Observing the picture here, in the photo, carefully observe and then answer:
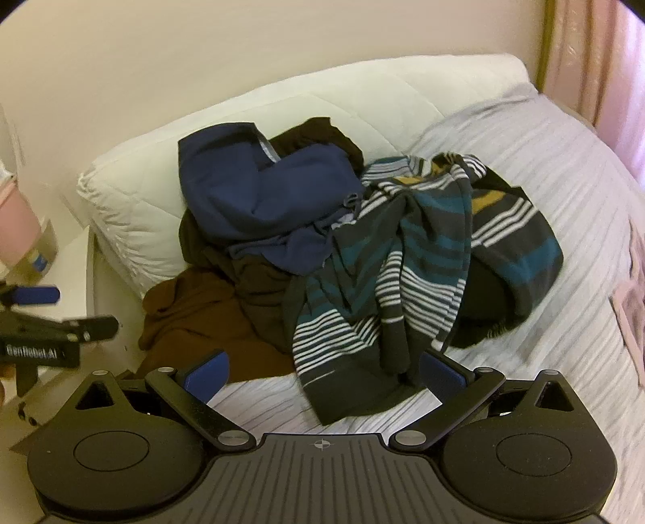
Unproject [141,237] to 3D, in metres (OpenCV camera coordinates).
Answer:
(-0.288, -0.061, 0.431)

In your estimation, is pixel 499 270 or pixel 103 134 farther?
pixel 103 134

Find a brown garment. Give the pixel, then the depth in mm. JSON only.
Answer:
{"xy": [194, 315], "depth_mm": 417}

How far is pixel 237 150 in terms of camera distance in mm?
379

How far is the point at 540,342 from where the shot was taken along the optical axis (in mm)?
314

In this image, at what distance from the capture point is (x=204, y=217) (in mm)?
378

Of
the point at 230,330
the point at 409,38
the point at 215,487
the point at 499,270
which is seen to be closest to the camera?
the point at 215,487

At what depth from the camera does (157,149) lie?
0.388 m

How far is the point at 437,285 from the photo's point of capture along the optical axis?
11.85 inches

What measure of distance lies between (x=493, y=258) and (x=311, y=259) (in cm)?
22.9

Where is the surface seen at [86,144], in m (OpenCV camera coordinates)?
(-0.456, -0.257, 0.421)

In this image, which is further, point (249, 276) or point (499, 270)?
point (249, 276)

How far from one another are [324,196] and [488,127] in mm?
479

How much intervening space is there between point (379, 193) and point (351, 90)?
11.12 inches

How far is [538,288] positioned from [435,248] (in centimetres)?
14.9

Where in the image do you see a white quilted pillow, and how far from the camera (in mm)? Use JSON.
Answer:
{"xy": [363, 101], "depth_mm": 521}

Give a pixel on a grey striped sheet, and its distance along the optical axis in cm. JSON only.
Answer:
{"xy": [564, 181], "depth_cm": 43.8}

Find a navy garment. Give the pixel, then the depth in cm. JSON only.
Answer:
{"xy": [250, 190], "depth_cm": 38.1}

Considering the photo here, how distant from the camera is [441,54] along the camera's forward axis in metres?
0.599

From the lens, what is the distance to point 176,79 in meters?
0.435

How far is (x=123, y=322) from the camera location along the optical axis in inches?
18.69
